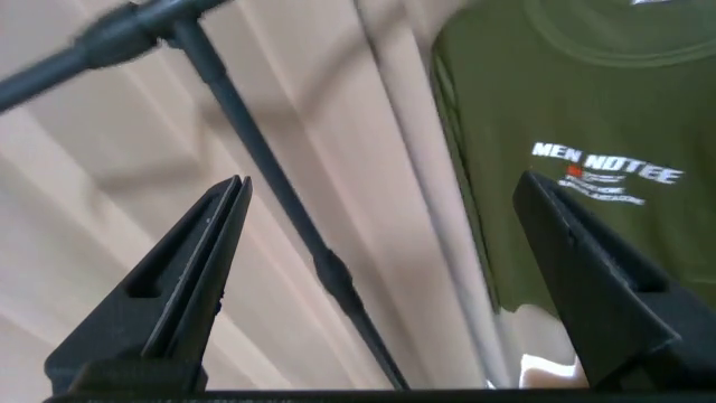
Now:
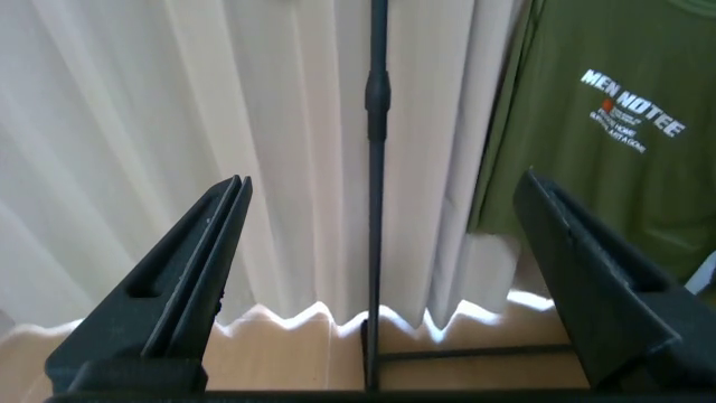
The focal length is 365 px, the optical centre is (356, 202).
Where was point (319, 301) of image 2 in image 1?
out of view
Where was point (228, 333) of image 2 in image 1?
out of view
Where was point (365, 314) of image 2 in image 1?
out of view
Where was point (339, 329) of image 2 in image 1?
out of view
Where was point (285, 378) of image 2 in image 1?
out of view
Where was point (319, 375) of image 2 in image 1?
out of view
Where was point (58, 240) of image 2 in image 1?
out of view
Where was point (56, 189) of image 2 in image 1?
out of view
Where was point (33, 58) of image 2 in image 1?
out of view
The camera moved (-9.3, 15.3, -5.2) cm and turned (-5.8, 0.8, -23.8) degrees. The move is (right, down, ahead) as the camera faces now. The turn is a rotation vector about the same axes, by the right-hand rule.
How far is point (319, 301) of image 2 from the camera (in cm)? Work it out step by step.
Same point in image 1: out of view, so can't triangulate
Depth by eye: about 119.2 cm
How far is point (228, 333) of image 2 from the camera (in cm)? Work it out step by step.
Same point in image 1: out of view, so can't triangulate
Depth by eye: about 120.0 cm
